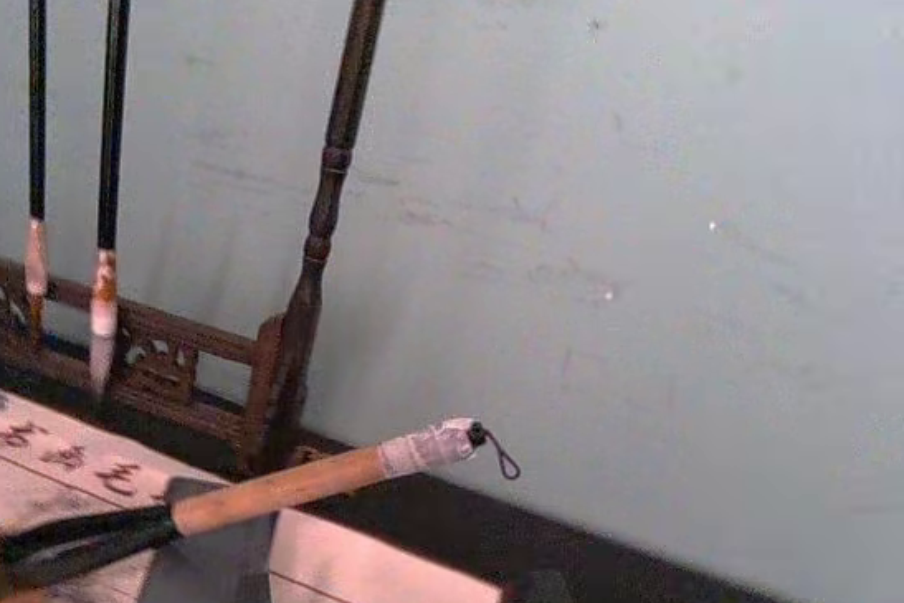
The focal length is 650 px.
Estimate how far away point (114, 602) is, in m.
0.297
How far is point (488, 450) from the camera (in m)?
0.438
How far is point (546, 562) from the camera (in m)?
0.396
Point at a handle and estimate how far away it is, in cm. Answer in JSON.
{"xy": [447, 443], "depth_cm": 21.9}
